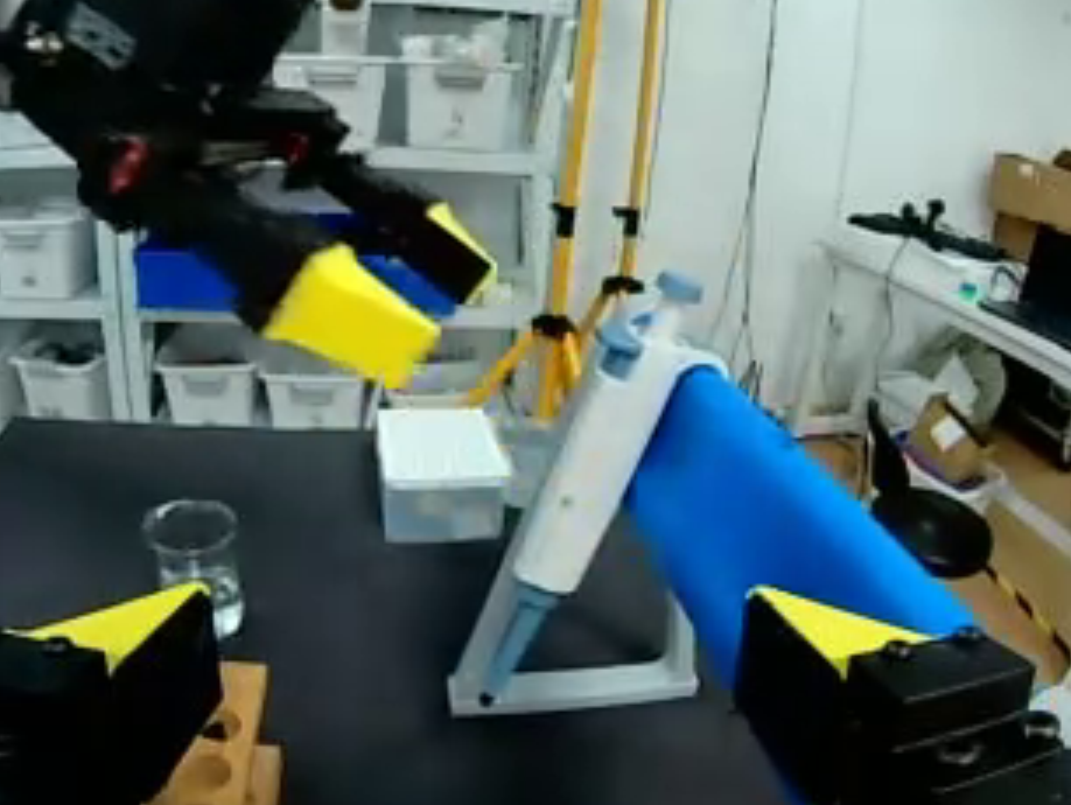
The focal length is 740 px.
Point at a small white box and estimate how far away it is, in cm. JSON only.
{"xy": [439, 467], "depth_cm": 60.2}
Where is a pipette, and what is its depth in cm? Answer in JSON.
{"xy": [572, 467], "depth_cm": 29.0}
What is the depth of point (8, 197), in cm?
202.2
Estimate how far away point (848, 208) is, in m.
2.628
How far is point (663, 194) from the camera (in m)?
2.476
